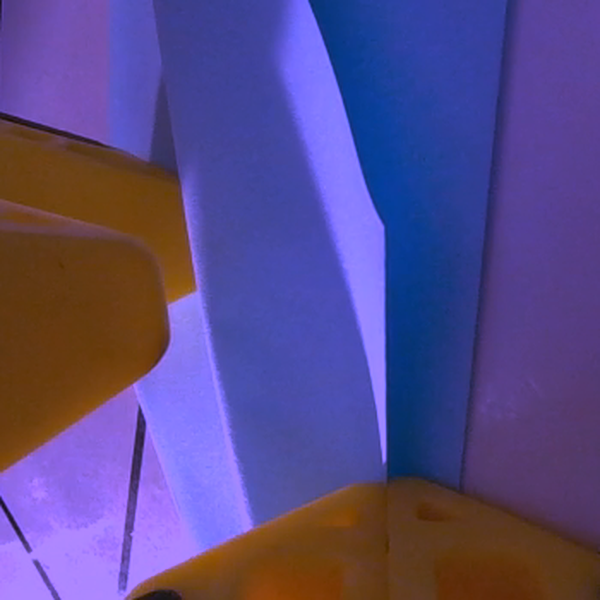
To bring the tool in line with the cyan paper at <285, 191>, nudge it left.
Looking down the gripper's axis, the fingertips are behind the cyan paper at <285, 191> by 2.4cm.
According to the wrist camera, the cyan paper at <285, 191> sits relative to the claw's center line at 3.9cm up.
